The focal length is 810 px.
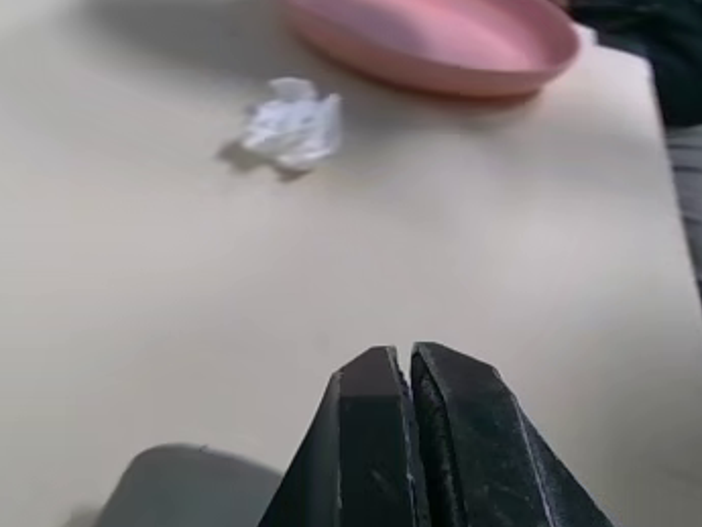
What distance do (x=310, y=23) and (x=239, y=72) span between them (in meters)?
0.05

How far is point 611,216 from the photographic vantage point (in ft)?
1.22

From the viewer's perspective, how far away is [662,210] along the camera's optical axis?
1.266 feet

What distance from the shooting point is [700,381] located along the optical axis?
29.0 centimetres

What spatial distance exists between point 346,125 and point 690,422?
20.4 cm

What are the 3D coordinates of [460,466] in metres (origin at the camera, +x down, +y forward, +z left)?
(0.018, 0.068, -0.009)

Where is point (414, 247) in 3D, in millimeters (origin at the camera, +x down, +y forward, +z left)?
(-6, 318, -25)

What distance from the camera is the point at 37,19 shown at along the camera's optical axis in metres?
0.41

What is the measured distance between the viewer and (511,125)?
0.42 meters

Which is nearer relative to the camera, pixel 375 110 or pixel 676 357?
pixel 676 357

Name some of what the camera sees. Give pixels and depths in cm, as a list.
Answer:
- salmon pink plate [426, 23]: 51.4 cm

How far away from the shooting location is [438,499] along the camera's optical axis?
0.07 m

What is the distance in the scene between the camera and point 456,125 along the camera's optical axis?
411 mm

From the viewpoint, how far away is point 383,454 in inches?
2.75

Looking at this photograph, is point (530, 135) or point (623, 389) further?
point (530, 135)

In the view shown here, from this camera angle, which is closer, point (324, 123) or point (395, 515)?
point (395, 515)
